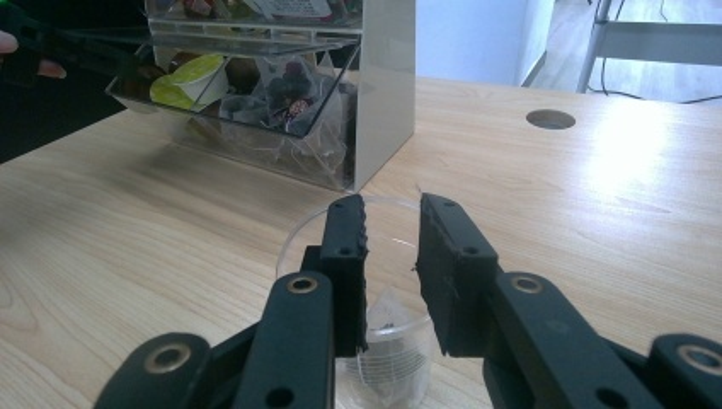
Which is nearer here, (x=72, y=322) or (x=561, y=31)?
(x=72, y=322)

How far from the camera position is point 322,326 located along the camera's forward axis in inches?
2.38

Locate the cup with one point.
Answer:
(383, 341)

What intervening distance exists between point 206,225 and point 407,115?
8.62 inches

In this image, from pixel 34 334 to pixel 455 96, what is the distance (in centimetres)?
46.9

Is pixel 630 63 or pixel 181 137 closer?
pixel 181 137

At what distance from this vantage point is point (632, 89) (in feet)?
5.999

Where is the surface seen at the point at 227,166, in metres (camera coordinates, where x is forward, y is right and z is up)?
(0.387, -0.139, 0.039)

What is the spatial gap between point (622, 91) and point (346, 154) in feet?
6.753

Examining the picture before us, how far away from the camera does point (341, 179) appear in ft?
1.048

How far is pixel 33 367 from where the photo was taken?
21.8 centimetres

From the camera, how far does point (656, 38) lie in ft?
4.714

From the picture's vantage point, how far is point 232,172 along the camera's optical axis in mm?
373

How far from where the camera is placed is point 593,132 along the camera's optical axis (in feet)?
1.242

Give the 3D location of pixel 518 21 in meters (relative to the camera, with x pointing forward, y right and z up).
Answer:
(1.646, 0.708, 0.817)

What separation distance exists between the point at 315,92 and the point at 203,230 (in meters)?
0.146

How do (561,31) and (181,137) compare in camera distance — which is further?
(561,31)

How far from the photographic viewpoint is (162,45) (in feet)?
1.288
